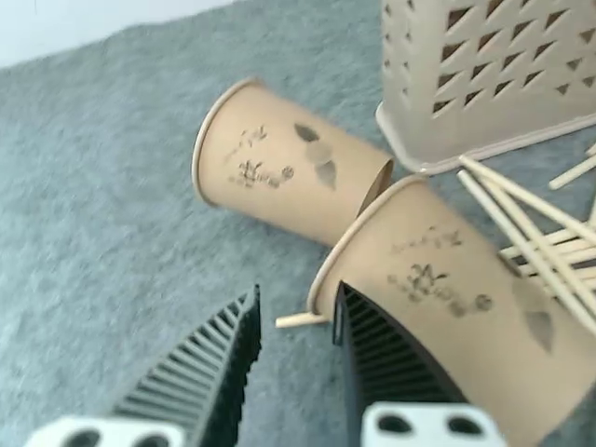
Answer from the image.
How much distance lies between point (133,342) and point (426,134), point to point? Use inches.
7.4 inches.
How much distance lies between point (121,296) and point (453,148), point to point? Use inches.
7.9 inches.
How much distance lies between point (372,414) and point (544,358), point to point? Use inches.
4.1 inches.
Which is farther away in this picture, point (544,358) or point (133,342)?
Point (133,342).
